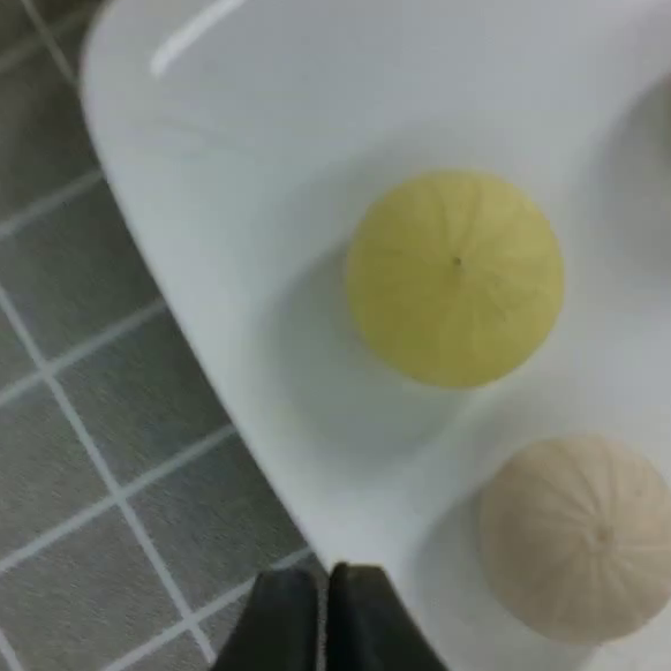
1. Ignore everything else; how wide is the yellow bun? No need to be exact.
5cm.
